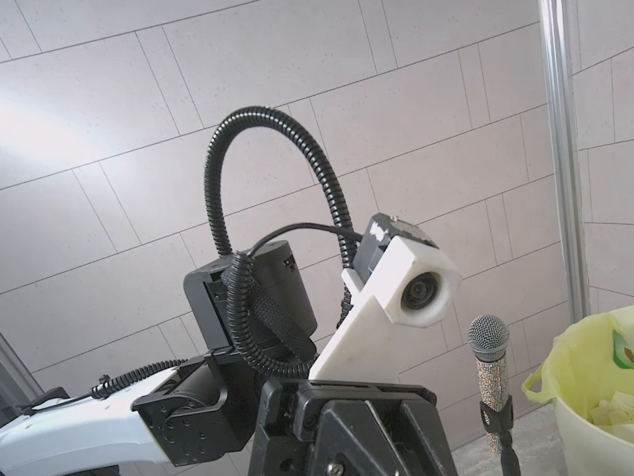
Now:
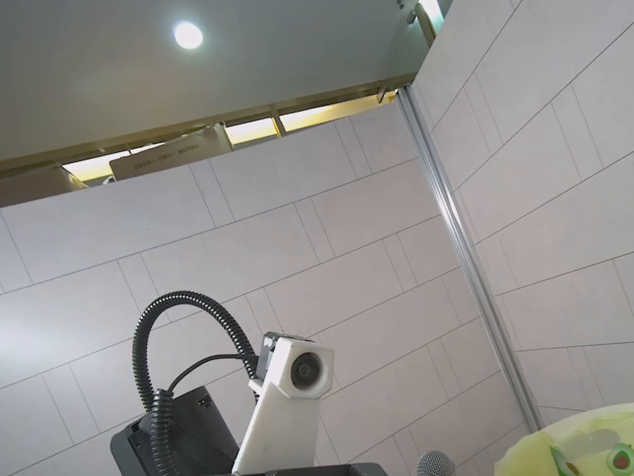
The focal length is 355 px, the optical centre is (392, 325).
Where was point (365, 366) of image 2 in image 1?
[415, 214]
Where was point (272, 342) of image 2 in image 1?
moved
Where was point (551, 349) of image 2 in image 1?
[629, 225]
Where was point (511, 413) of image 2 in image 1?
[558, 289]
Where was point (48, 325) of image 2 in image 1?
[70, 110]
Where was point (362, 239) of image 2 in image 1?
[432, 47]
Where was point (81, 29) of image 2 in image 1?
out of view
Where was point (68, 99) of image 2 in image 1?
out of view
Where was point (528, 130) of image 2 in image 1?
out of view
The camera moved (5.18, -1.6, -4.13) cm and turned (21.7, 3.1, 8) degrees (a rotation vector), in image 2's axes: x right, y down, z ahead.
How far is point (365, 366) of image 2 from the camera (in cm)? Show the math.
In image 1: (415, 214)
Lens distortion: small, but non-square pixels can throw off triangulation
Depth by eye ≈ 74.9 cm
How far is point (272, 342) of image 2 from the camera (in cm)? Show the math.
In image 1: it moved, so can't triangulate
Depth by eye ≈ 24.0 cm
